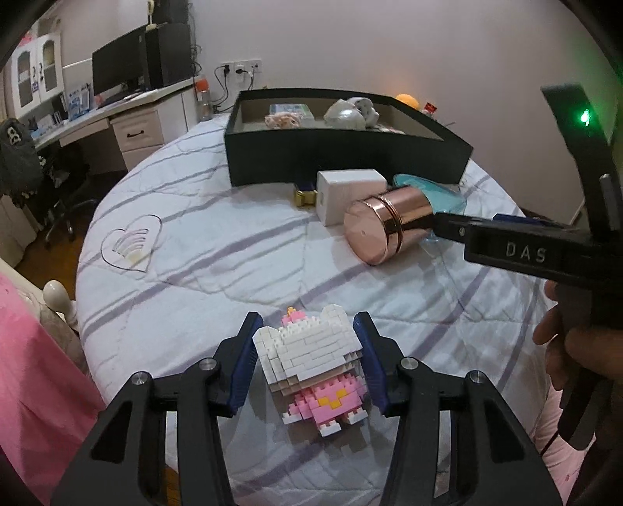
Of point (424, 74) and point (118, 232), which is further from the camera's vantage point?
point (424, 74)

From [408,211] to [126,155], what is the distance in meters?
1.332

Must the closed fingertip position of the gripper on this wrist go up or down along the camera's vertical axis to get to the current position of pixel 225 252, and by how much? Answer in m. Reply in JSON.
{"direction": "up", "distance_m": 0.037}

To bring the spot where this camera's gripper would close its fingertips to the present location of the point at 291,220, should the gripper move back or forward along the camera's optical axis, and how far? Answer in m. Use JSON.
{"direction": "forward", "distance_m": 0.055}

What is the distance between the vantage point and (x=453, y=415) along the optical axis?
0.193 feet

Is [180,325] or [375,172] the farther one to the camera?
[375,172]

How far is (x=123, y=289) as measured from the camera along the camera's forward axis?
131 mm

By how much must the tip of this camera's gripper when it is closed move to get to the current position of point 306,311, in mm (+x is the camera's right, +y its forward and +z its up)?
(1, 3, 3)

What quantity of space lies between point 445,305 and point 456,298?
13 millimetres

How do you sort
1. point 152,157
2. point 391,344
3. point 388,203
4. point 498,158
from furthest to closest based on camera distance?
point 498,158 > point 152,157 > point 388,203 > point 391,344

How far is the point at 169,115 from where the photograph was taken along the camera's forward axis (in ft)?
2.851

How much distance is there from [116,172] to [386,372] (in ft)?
7.798

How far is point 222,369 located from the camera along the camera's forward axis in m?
0.075

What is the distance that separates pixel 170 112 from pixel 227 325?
1215 millimetres

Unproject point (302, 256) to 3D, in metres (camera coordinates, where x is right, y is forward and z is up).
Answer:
(-0.002, 0.161, 0.000)

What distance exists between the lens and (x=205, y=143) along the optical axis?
288mm

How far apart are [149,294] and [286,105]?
324 mm

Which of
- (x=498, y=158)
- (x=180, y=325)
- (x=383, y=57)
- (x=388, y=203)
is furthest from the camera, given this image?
(x=498, y=158)

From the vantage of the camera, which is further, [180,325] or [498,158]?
[498,158]

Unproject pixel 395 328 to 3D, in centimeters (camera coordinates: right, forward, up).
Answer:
(5.2, 12.8, -4.2)

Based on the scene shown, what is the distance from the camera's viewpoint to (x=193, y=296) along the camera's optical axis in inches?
5.28

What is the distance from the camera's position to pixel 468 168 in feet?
0.969

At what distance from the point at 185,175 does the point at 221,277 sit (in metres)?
0.151

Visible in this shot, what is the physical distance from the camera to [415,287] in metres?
0.148

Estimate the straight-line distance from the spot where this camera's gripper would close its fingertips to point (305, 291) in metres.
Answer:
0.018

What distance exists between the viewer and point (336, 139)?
19.5cm

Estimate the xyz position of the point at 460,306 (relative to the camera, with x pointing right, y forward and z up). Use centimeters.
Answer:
(10.6, 13.7, -3.4)
